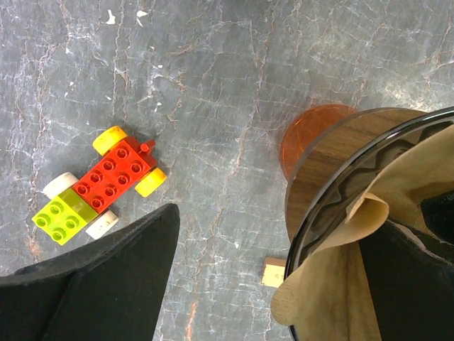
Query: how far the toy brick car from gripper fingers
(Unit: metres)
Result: 0.192
